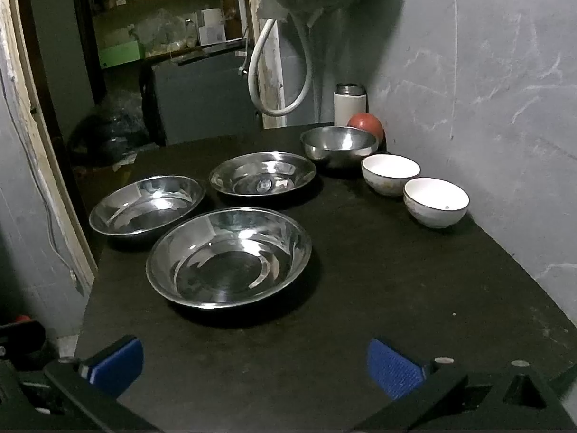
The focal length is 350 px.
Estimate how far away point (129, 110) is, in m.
1.814
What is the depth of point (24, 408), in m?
0.056
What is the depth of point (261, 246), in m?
0.389
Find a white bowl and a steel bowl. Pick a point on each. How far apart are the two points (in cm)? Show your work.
White bowl: at (386, 178), depth ~ 43.4 cm
Steel bowl: at (231, 257), depth ~ 39.0 cm
Gap across the image ~ 22.5 cm
Depth gap = 43.4 - 39.0 = 4.4 cm
Straight-line distance = sqrt(gap across the image**2 + depth gap**2) = sqrt(22.5**2 + 4.4**2) = 22.9 cm
